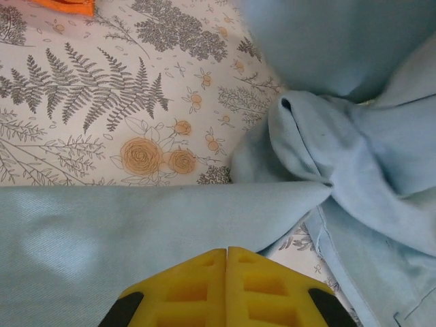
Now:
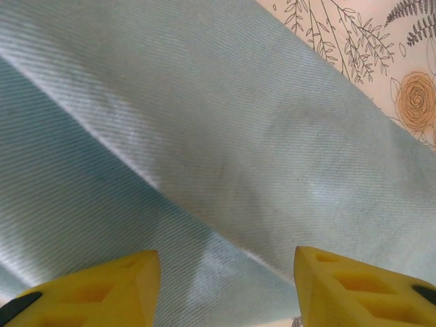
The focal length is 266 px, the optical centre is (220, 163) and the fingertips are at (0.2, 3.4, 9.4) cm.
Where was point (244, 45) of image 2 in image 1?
out of view
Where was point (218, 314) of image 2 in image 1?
out of view
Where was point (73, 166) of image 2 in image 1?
out of view
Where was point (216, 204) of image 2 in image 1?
out of view
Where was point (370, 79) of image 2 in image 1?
[93, 168]
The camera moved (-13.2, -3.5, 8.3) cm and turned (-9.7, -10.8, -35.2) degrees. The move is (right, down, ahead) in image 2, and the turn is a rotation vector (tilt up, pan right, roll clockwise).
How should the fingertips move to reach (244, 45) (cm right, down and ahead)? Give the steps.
Same point in image 1: out of view, so can't triangulate
Estimated depth: about 13.1 cm
Right of the camera = (x - centre x) * depth / focal length = (244 - 220) * 13.1 / 266 = 1.2 cm
Down from the camera = (y - centre y) * depth / focal length = (45 - 163) * 13.1 / 266 = -5.8 cm
From the fingertips = (right, down, depth) - fingertips = (1.2, -5.8, 13.1) - (0.2, 3.4, 9.4) = (1.0, -9.2, 3.7) cm
If I closed now, would that point be between the fingertips? no
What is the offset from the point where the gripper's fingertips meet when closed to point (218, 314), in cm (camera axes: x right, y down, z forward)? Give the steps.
Same point in image 1: out of view, so can't triangulate
Estimated depth: about 11.8 cm
Right of the camera = (x - centre x) * depth / focal length = (218 - 220) * 11.8 / 266 = -0.1 cm
Down from the camera = (y - centre y) * depth / focal length = (314 - 163) * 11.8 / 266 = 6.7 cm
From the fingertips = (right, down, depth) - fingertips = (-0.1, 6.7, 11.8) - (0.2, 3.4, 9.4) = (-0.3, 3.3, 2.4) cm
If I closed now, would that point be between the fingertips? no
